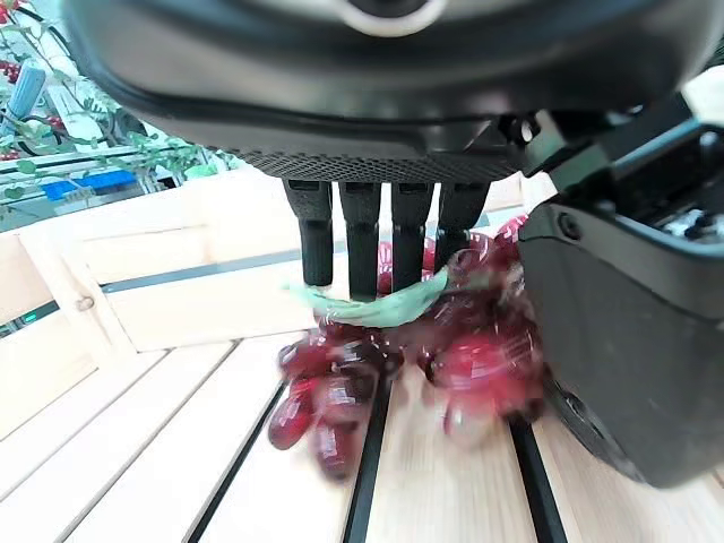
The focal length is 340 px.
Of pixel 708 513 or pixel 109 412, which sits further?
pixel 109 412

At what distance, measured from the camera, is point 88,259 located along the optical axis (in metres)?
0.31

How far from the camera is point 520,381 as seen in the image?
0.13 meters

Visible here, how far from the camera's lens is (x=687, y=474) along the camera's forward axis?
0.247ft

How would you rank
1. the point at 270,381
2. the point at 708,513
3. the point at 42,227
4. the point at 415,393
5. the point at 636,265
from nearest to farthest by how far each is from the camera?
the point at 636,265 < the point at 708,513 < the point at 415,393 < the point at 270,381 < the point at 42,227

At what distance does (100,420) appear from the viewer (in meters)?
0.23

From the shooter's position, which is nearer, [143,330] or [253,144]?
[253,144]

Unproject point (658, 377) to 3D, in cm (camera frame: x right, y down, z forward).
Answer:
(5.1, 1.7, 6.4)

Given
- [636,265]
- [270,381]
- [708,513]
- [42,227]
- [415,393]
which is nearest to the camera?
[636,265]

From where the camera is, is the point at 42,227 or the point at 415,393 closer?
the point at 415,393

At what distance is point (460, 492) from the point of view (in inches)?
5.04

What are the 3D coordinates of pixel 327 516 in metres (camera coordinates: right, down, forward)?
(-0.020, 0.090, 0.134)

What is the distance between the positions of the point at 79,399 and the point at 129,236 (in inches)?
5.34

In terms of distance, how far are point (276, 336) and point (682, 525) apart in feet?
0.85

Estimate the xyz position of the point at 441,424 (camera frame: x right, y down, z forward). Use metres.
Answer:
(0.028, 0.063, 0.155)

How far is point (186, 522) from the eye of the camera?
5.79 inches

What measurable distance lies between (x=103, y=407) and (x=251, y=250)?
0.509 ft

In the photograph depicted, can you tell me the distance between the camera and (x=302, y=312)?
0.966 ft

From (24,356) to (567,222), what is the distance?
15.18 inches

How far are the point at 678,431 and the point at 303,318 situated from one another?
260 millimetres

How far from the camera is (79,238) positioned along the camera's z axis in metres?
0.30

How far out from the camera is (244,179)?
0.858ft

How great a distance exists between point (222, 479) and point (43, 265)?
28.1cm
